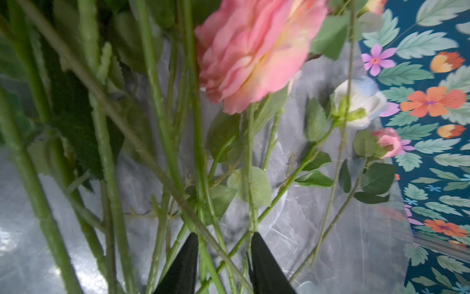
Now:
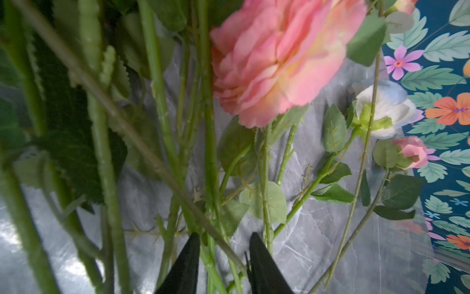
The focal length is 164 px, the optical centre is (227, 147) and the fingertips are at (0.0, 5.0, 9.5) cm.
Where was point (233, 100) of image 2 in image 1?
[217, 90]
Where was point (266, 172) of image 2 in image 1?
[250, 156]
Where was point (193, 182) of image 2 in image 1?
[184, 169]
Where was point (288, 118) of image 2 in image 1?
[269, 108]
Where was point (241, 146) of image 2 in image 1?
[228, 136]
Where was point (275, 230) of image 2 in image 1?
[262, 214]
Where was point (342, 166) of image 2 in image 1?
[323, 155]
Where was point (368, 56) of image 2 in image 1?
[335, 52]
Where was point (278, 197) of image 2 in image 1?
[263, 181]
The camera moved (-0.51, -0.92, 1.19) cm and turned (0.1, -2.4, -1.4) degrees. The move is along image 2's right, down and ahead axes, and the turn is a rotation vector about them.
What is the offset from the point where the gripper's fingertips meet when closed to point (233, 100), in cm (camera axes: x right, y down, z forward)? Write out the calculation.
Same point in image 1: (217, 90)
Lens distortion: small, but non-square pixels can throw off triangulation
Depth by eye ≈ 8.0 cm
Right of the camera = (x − centre x) × depth ÷ focal length = (233 − 227) × 8.0 ÷ 164 = 0.3 cm
Down from the camera = (y − centre y) × depth ÷ focal length = (100 − 147) × 8.0 ÷ 164 = -2.3 cm
Offset = (right, down, depth) − fingertips = (0.3, -2.3, 8.0) − (0.0, 5.0, 9.5) = (0.3, -7.3, -1.5) cm
If I closed now, would that point be between the fingertips? no
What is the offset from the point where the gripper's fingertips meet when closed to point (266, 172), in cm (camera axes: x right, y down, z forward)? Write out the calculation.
Same point in image 1: (250, 156)
Lens distortion: small, but non-square pixels can throw off triangulation
Depth by eye ≈ 12.0 cm
Right of the camera = (x − centre x) × depth ÷ focal length = (266 − 227) × 12.0 ÷ 164 = 2.9 cm
Down from the camera = (y − centre y) × depth ÷ focal length = (172 − 147) × 12.0 ÷ 164 = 1.8 cm
Offset = (right, down, depth) − fingertips = (2.9, 1.8, 12.0) − (0.0, 5.0, 9.5) = (2.9, -3.2, 2.5) cm
If I closed now, would that point be between the fingertips? no
